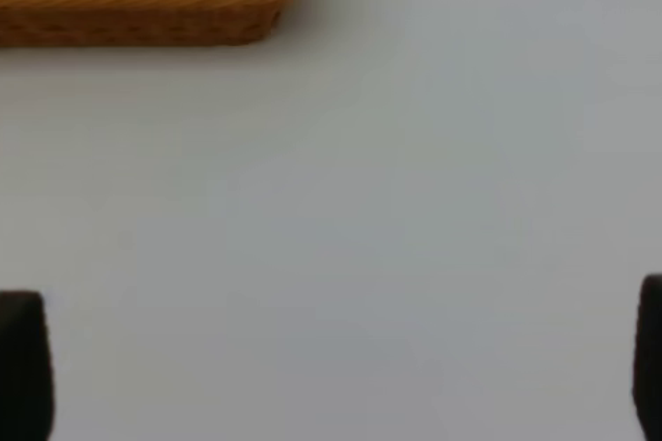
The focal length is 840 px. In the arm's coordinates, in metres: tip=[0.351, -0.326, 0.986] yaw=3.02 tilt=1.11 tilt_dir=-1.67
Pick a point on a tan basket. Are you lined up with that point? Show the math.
Tan basket: pixel (78, 9)
Going straight down, the gripper lands: below the image
Error right in the image ~ -0.147 m
Error up in the image ~ 0.310 m
Image right, in the arm's axes = (cos(yaw), sin(yaw)) = (cos(3.02), sin(3.02)) = (-0.993, 0.121)
Image up, in the arm's axes = (-sin(yaw), cos(yaw)) = (-0.121, -0.993)
Move = error right * image right + error up * image up = -0.147 * (-0.993, 0.121) + 0.310 * (-0.121, -0.993) = (0.108, -0.326) m
New position = tip + move = (0.351, -0.326) + (0.108, -0.326) = (0.459, -0.652) m
Distance to move = sqrt(0.108**2 + (-0.326)**2) = 0.343 m
Lined up (within 0.02 m)? 0.343 >= 0.02, so no
